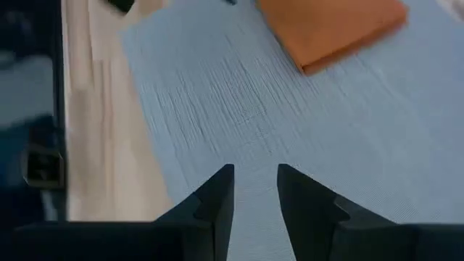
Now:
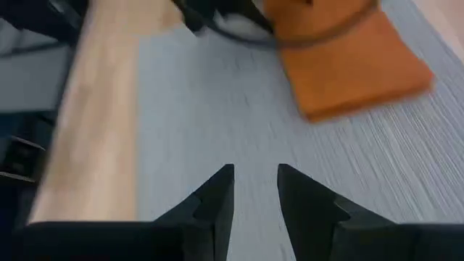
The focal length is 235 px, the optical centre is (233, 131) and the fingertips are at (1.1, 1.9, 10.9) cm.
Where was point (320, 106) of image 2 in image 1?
[312, 58]
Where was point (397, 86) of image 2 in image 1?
[377, 26]
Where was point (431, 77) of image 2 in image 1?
[407, 12]
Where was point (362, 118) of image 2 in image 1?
[352, 62]
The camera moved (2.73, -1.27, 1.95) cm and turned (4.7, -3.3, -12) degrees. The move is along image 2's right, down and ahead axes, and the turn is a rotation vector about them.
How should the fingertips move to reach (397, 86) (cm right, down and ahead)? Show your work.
Match in image 1: (377, 26)
Lens distortion: small, but there's too little parallax to triangulate reliably
Depth by eye ≈ 21.9 cm
Right of the camera ≈ 15.5 cm
Down from the camera ≈ -4.2 cm
Offset = (right, down, depth) - fingertips = (15.5, -4.2, 21.9) - (1.1, 1.9, 10.9) = (14.4, -6.1, 11.0) cm
Between the fingers? no
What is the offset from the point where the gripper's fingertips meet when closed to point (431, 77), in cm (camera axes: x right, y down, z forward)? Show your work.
Match in image 1: (407, 12)
Lens distortion: small, but there's too little parallax to triangulate reliably
Depth by eye ≈ 21.4 cm
Right of the camera ≈ 18.3 cm
Down from the camera ≈ -5.0 cm
Offset = (right, down, depth) - fingertips = (18.3, -5.0, 21.4) - (1.1, 1.9, 10.9) = (17.2, -6.9, 10.5) cm
Between the fingers? no
